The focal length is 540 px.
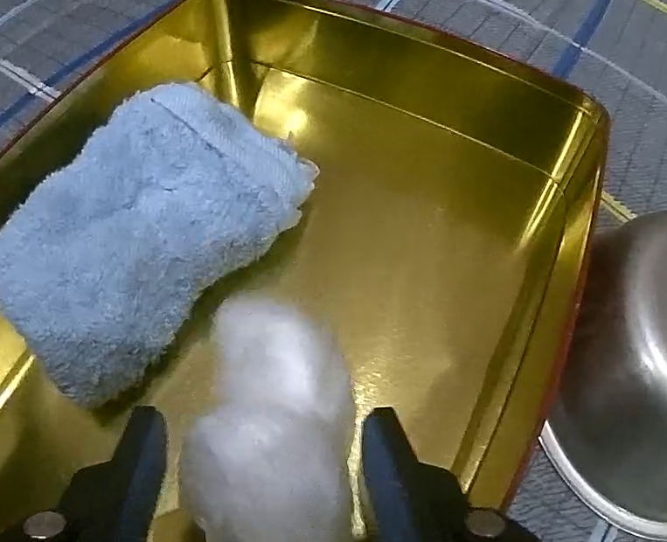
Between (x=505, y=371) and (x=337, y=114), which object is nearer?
(x=505, y=371)

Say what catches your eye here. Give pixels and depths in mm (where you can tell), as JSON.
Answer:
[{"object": "gold tin tray", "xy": [440, 58], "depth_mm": 197}, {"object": "white cotton wad", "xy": [274, 442]}, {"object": "folded light-blue towel", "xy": [143, 250], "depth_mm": 149}]

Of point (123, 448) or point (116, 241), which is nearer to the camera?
point (123, 448)

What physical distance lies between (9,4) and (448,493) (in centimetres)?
38.4

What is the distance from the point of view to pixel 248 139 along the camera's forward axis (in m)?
0.177

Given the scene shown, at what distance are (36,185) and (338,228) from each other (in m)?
0.108

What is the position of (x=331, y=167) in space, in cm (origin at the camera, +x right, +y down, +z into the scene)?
(0.0, -4.1, 21.0)

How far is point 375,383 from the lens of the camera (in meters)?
0.165

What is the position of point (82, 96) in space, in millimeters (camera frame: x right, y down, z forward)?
(-88, -63, 169)

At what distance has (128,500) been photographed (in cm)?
8.0

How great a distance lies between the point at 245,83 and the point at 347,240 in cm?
9.6

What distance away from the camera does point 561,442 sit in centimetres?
15.7

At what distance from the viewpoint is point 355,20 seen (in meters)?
0.201

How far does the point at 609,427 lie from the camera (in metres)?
0.144

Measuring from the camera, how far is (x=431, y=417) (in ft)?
0.526

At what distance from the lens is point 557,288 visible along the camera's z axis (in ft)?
0.507

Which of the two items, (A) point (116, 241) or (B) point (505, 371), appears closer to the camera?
(A) point (116, 241)

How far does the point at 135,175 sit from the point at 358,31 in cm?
10.9
